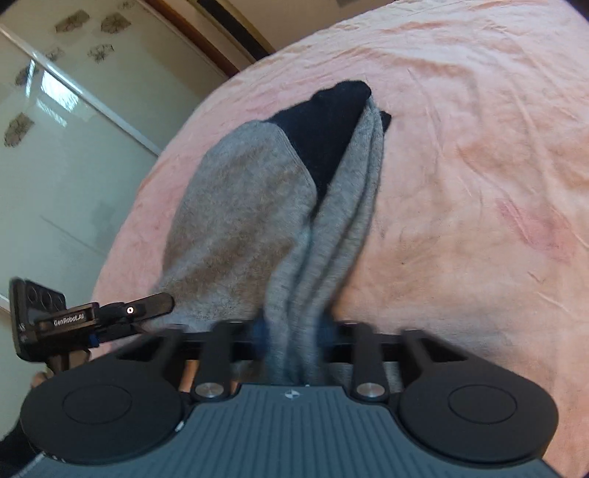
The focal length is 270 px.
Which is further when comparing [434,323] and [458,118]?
[458,118]

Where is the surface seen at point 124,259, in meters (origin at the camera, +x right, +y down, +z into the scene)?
(-0.318, 0.025, 0.456)

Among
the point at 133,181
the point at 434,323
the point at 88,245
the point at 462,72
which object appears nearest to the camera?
the point at 434,323

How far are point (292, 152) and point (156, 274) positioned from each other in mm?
246

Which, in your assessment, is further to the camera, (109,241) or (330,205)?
(109,241)

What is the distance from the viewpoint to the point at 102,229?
2.442 ft

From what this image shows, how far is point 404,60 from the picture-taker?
0.770ft

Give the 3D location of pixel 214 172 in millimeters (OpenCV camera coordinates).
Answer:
(-72, -69, 243)

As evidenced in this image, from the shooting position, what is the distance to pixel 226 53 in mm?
1243

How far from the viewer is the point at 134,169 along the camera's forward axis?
2.816 feet

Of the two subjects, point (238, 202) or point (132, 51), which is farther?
point (132, 51)

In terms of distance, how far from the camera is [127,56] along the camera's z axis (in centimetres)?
83.9

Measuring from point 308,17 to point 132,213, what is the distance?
1184 mm

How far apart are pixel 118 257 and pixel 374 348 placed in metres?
0.56

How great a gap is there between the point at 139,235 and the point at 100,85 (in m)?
0.83

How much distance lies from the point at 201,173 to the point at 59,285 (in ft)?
2.40

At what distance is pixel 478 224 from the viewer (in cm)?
12.2

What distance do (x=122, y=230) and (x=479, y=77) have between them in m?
0.72

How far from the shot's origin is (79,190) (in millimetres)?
683

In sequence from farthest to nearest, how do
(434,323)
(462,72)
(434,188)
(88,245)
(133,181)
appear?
(133,181) > (88,245) > (462,72) > (434,188) > (434,323)

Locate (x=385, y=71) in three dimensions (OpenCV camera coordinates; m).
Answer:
(0.105, -0.195, 0.247)

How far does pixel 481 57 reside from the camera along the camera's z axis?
165 millimetres

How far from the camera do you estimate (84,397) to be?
0.04 meters
